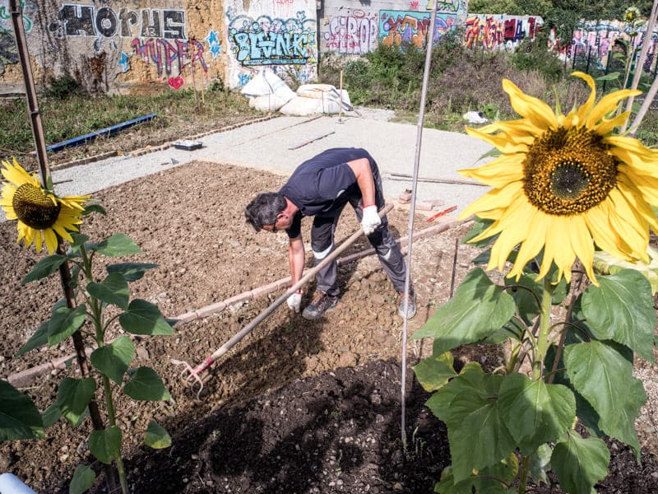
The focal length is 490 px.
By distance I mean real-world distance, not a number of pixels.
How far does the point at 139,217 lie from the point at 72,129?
5290 mm

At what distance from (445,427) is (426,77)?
197cm

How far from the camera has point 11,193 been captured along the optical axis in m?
2.11

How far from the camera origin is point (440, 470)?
2.64 m

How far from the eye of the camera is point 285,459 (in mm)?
2767

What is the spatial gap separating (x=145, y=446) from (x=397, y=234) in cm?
368

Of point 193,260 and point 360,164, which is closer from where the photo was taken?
point 360,164

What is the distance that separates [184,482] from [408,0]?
23377 mm

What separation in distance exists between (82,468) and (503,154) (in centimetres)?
203

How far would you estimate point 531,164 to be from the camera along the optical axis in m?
1.33

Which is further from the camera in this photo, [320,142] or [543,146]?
[320,142]

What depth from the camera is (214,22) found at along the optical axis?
1600 centimetres

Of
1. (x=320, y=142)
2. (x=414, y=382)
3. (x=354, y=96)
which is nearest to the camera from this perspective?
(x=414, y=382)

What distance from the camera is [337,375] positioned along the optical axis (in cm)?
342

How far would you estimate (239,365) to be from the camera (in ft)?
12.3

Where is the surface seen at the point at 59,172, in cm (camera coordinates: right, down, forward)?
(-449, -124, 833)

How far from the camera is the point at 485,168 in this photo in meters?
1.36

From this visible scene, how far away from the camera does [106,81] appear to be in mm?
13948

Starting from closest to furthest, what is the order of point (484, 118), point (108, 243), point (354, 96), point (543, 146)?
point (543, 146)
point (108, 243)
point (484, 118)
point (354, 96)

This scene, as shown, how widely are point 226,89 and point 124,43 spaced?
11.3 feet

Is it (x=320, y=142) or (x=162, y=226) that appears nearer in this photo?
(x=162, y=226)

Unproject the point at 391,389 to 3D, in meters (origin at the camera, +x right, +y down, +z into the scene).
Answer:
(0.42, 0.95, 3.25)

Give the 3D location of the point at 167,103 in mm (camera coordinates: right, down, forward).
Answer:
(-4428, -3937, 13625)
